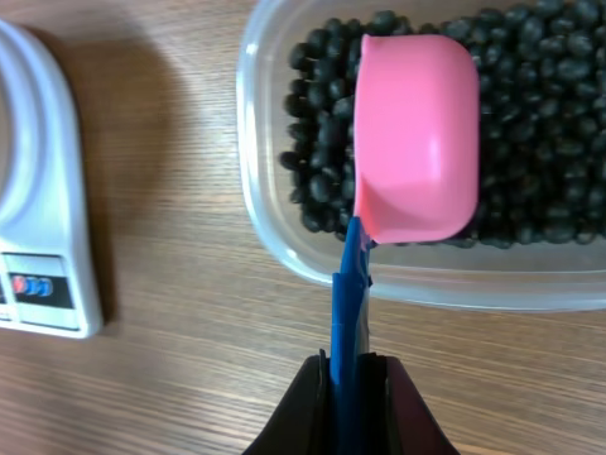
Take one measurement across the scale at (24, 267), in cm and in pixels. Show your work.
Actual size ≈ 20.5 cm
Edge pixels: (29, 34), (29, 330)
Size in pixels = 330 − 34 = 296 px
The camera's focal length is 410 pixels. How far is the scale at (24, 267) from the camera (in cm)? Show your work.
Depth = focal length × actual size / size in pixels = 410 × 20.5 / 296 = 28.4 cm
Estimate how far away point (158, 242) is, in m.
0.268
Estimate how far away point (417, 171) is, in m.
0.123
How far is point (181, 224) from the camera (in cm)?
25.9
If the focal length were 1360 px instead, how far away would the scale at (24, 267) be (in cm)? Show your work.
Depth = focal length × actual size / size in pixels = 1360 × 20.5 / 296 = 94.2 cm
